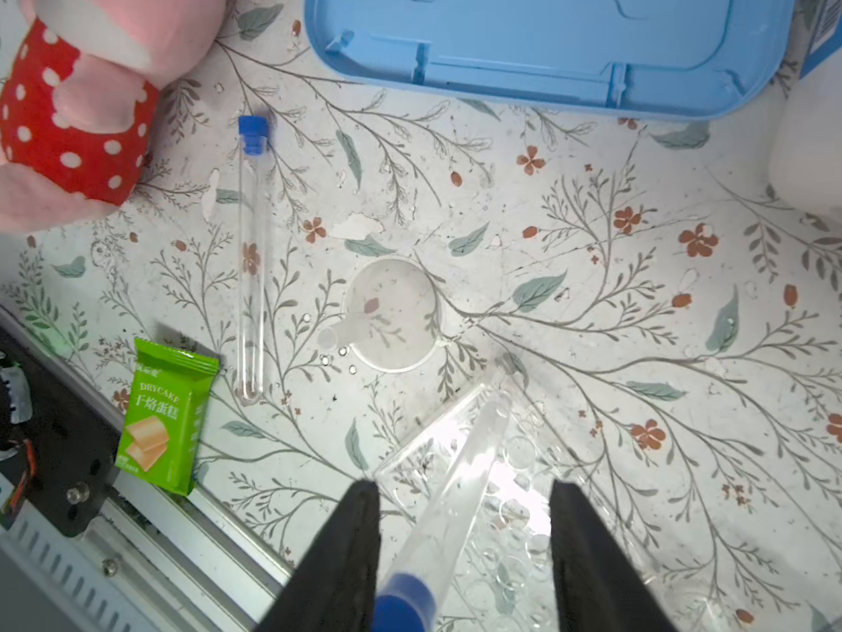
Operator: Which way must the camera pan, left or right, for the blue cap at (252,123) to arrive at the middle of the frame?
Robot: left
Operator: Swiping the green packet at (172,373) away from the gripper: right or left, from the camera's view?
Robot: left
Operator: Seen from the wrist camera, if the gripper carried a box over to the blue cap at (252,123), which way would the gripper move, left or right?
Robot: left
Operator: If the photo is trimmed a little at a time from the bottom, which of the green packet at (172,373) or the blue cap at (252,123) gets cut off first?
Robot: the green packet
